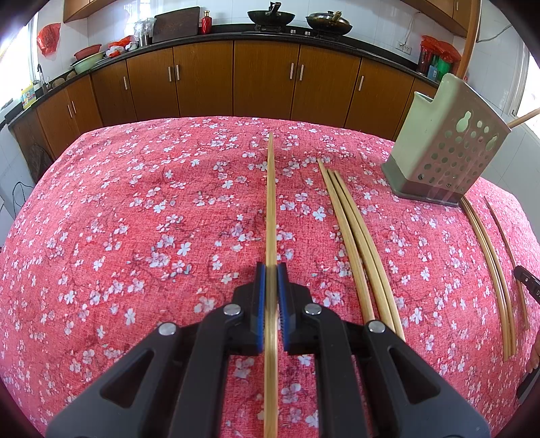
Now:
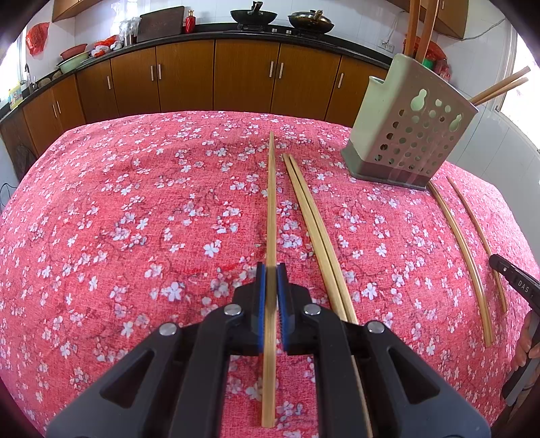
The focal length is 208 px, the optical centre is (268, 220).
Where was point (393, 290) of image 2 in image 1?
[435, 314]
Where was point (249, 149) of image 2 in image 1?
[293, 163]
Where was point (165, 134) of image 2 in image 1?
[198, 142]
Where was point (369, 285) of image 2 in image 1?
[415, 310]
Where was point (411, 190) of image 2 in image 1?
[446, 208]
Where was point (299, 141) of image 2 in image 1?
[342, 154]
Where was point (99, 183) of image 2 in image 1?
[126, 197]
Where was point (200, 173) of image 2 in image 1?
[244, 189]
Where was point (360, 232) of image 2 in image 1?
[407, 256]
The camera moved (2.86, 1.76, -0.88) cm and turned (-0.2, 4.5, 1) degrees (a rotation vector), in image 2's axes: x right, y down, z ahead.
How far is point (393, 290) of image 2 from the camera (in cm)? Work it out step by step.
Match in image 1: (435, 314)
Lens distortion: too large to triangulate
Depth ≈ 12.9 cm
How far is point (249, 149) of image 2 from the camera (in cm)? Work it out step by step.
Match in image 1: (293, 163)
Lens distortion: small
With the camera's turn undone = (293, 163) rotated by (0.2, -4.5, -1) degrees = (276, 162)
Parallax in x = 276 - 249 = 27 px
Pixels from centre = 276 - 268 = 8 px
Depth = (focal length × move right - pixels from centre × move ahead) / parallax = (208 × 2.86 - 8 × (-0.88)) / 27 = (594.88 - (-7.04)) / 27 = 601.92 / 27 = 22.3 cm
